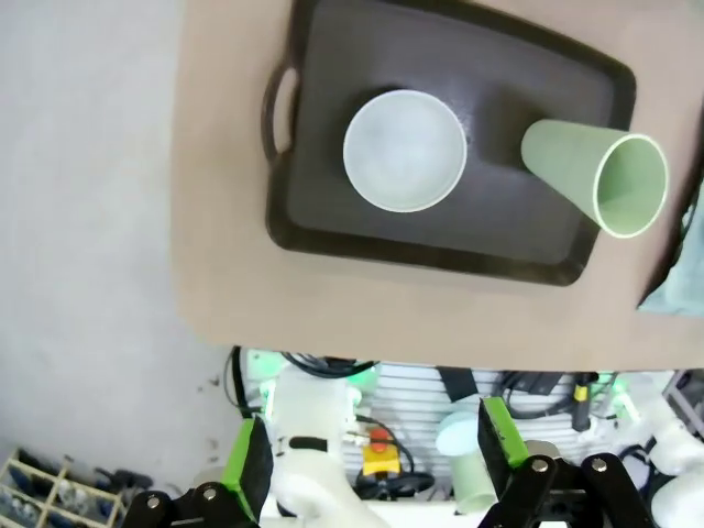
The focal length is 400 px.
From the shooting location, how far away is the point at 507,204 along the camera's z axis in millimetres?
463

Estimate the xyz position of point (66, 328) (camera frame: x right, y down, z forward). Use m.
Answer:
(-1.192, 0.239, 1.404)

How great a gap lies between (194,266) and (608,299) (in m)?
0.63

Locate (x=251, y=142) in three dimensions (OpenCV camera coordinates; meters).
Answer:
(-0.099, -0.136, 0.395)

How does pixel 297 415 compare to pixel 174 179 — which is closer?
pixel 174 179

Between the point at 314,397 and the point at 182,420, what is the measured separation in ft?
4.75

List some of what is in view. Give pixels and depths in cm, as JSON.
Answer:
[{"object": "bare tray", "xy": [319, 210], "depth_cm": 44.0}]

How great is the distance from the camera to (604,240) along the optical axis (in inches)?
20.12

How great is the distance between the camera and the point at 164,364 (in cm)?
154.8

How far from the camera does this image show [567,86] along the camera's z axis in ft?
1.31

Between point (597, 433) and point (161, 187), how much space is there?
1478 mm

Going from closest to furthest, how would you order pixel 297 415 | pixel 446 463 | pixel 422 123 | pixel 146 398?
pixel 422 123
pixel 297 415
pixel 446 463
pixel 146 398

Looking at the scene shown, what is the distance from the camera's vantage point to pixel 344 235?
1.501ft

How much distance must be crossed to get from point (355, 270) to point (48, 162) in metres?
1.30

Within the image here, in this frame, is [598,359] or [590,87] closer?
[590,87]

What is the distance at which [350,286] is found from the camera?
0.49 m

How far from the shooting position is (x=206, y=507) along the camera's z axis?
0.08 meters

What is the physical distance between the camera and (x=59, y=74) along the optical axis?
3.215 ft
